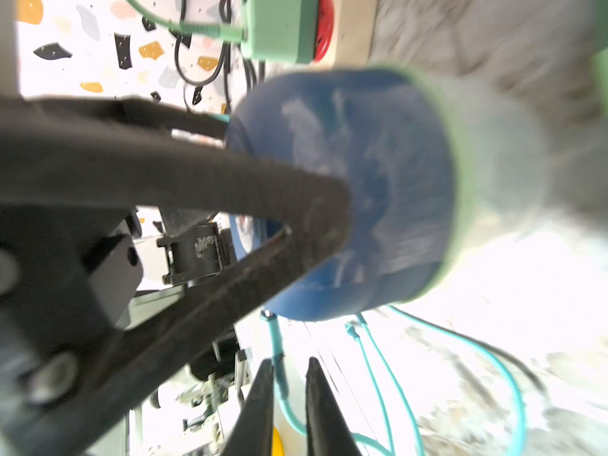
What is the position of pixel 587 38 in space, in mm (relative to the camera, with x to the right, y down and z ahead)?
(98, -61, 94)

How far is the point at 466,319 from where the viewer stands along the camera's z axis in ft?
0.485

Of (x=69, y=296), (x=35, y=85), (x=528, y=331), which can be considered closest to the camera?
(x=69, y=296)

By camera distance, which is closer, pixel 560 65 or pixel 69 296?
pixel 69 296

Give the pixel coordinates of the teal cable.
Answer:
(277, 366)

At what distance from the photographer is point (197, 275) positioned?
0.343 meters

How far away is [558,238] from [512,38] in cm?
7.9

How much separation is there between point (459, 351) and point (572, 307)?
6.2 cm

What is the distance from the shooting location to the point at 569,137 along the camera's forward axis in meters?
0.101

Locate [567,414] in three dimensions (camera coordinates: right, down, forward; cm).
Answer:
(11.2, 7.4, 11.6)

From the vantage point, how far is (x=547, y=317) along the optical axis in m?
0.117

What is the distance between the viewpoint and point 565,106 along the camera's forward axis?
0.330ft

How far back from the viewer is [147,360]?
0.051 meters

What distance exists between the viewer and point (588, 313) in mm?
105

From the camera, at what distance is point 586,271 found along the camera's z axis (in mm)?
104

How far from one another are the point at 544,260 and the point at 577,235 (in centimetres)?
1.4

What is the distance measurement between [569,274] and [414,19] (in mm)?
138

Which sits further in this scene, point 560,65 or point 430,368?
point 430,368
